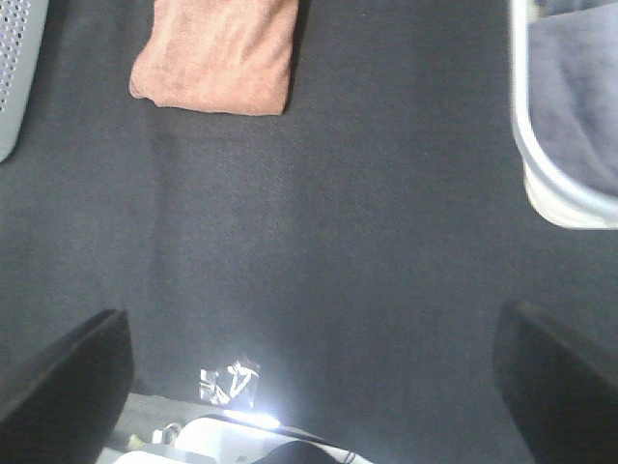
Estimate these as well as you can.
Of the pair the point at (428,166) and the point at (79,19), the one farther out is the point at (79,19).
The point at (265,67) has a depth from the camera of 0.469 meters.
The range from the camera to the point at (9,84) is 0.581 meters.
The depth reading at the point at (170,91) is 0.494 meters.
